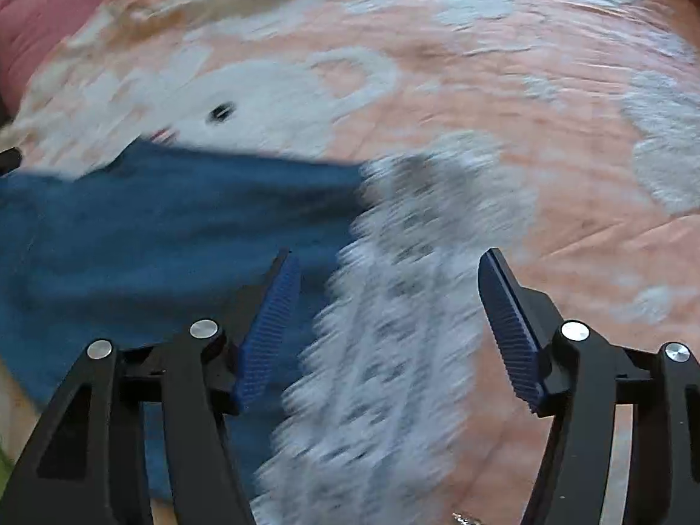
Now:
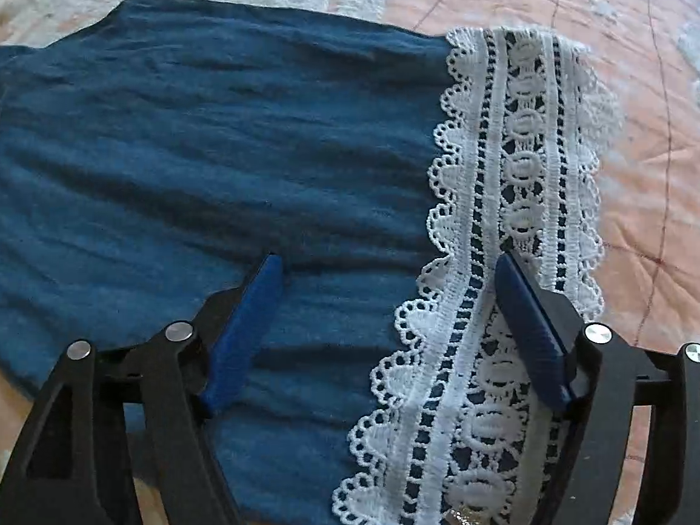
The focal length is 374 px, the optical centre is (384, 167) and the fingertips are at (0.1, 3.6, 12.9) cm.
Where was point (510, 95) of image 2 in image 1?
[409, 212]
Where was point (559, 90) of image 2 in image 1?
[449, 205]
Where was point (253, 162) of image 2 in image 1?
[215, 286]
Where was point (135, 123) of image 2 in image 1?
[138, 255]
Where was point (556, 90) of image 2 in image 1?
[446, 205]
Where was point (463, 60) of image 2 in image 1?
[369, 191]
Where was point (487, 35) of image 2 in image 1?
[394, 163]
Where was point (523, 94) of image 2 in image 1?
[419, 211]
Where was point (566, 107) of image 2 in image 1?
[455, 219]
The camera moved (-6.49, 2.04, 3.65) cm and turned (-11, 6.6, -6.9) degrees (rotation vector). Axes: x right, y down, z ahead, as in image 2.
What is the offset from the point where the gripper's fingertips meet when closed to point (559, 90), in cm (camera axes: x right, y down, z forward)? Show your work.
Same point in image 1: (449, 205)
Lens distortion: too large to triangulate
Depth by eye ≈ 14.2 cm
Right of the camera ≈ 7.3 cm
Down from the camera ≈ -3.2 cm
From the fingertips = (right, down, depth) − fingertips = (7.3, -3.2, 14.2) − (0.1, 3.6, 12.9) = (7.2, -6.8, 1.3) cm
Between the fingers? no
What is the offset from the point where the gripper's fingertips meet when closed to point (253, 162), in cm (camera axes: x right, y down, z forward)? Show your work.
Same point in image 1: (215, 286)
Lens distortion: too large to triangulate
Depth by eye ≈ 13.5 cm
Right of the camera ≈ -5.0 cm
Down from the camera ≈ -0.2 cm
From the fingertips = (right, down, depth) − fingertips = (-5.0, -0.2, 13.5) − (0.1, 3.6, 12.9) = (-5.1, -3.8, 0.6) cm
Between the fingers? no
